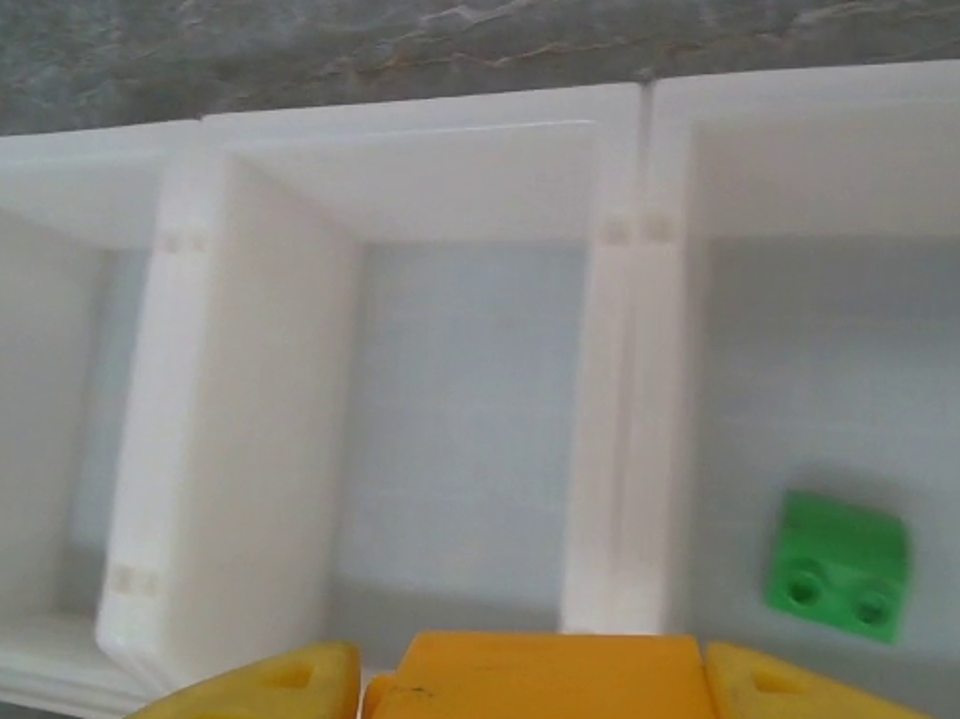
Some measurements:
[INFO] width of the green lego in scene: 31 millimeters
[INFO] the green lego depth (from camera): 183 millimeters
